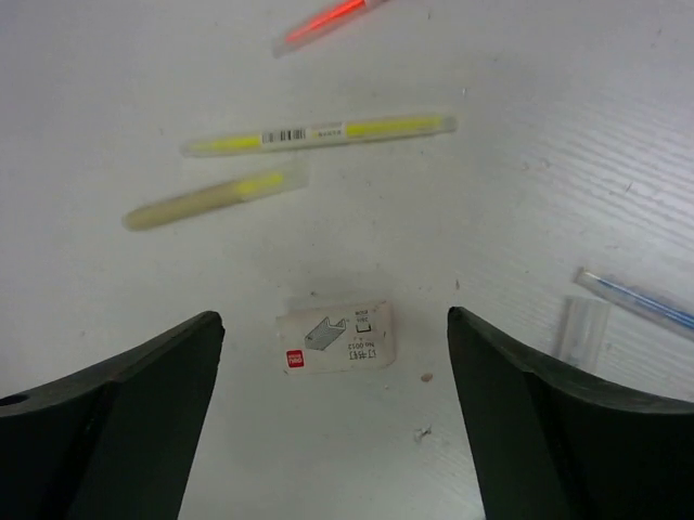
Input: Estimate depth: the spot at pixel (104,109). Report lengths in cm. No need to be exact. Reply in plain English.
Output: The distance between the lens and the spot at pixel (104,109) is 27 cm.
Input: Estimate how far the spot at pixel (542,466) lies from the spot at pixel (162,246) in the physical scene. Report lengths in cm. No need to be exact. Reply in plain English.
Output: In the real scene, the spot at pixel (162,246) and the spot at pixel (542,466) are separated by 23 cm, point to point.
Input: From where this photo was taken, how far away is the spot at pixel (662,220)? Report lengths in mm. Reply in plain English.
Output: The z-distance from the camera to the spot at pixel (662,220) is 174 mm.
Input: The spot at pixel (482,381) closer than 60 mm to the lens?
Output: no
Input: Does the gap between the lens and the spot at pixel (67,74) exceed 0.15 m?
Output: yes
